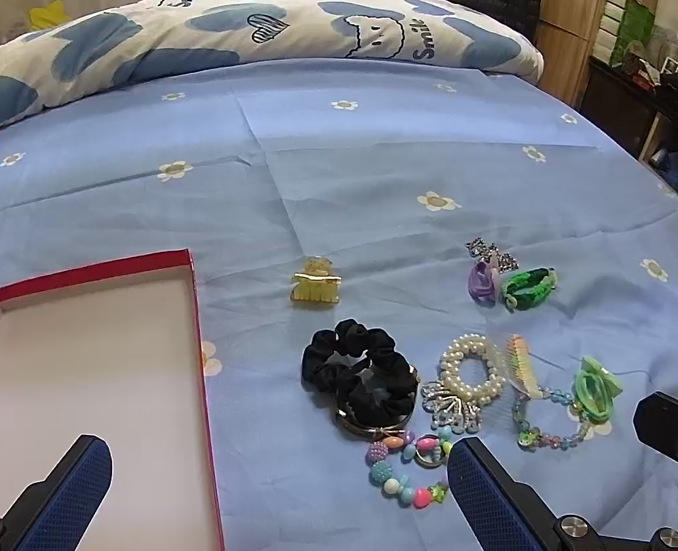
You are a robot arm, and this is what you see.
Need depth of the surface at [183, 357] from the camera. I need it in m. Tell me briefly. The surface at [183, 357] lies at roughly 0.283 m from the camera.
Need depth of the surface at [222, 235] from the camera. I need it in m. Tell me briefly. The surface at [222, 235] lies at roughly 0.393 m from the camera.
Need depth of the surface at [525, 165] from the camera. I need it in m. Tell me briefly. The surface at [525, 165] lies at roughly 0.597 m from the camera.
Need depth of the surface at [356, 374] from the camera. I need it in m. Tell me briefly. The surface at [356, 374] lies at roughly 0.259 m from the camera.
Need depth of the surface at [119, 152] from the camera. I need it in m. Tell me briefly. The surface at [119, 152] lies at roughly 0.515 m from the camera.
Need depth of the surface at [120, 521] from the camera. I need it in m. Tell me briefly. The surface at [120, 521] lies at roughly 0.183 m from the camera.
